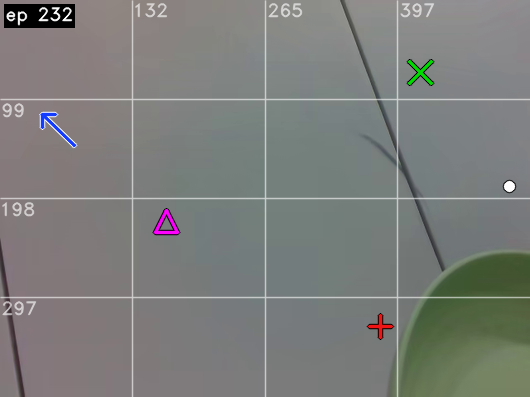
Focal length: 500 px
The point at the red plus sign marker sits 0.51m from the camera.
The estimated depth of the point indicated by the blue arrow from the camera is 0.50m.
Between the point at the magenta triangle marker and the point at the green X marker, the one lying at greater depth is the point at the green X marker.
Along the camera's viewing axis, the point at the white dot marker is 0.57m out.
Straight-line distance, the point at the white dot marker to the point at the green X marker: 0.16m.
